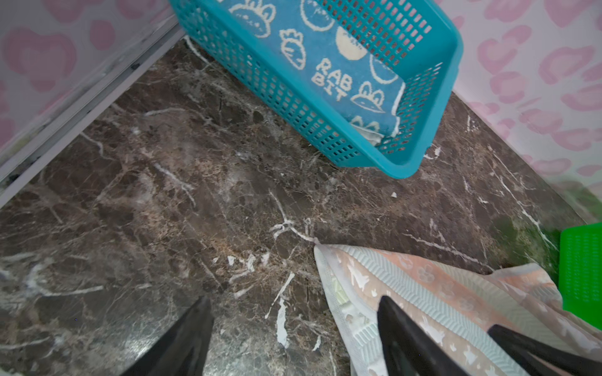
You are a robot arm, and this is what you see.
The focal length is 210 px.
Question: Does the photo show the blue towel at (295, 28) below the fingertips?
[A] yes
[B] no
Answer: B

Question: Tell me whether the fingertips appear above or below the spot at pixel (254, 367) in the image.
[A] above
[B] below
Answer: A

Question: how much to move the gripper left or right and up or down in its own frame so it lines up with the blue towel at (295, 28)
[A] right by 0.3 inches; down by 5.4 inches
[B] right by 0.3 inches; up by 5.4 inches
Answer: B

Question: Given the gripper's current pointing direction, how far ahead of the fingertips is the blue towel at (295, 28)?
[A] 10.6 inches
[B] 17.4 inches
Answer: A

